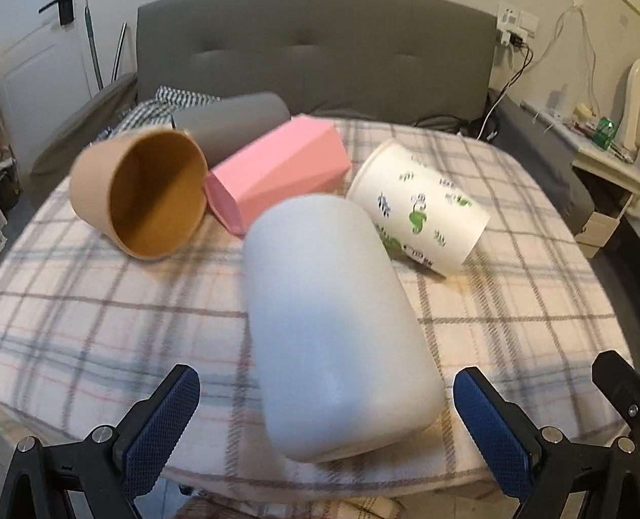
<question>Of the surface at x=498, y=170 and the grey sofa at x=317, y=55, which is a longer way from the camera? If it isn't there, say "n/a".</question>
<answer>The grey sofa at x=317, y=55 is deeper.</answer>
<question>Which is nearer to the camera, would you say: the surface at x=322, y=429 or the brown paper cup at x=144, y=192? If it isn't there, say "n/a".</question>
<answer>The closer one is the surface at x=322, y=429.</answer>
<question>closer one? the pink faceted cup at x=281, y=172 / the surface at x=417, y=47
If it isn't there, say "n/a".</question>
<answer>I'd say the pink faceted cup at x=281, y=172.</answer>
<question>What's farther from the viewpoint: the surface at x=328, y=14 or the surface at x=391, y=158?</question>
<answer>That's the surface at x=328, y=14.</answer>
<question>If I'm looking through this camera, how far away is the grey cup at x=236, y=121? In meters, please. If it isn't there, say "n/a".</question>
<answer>0.24 m.</answer>
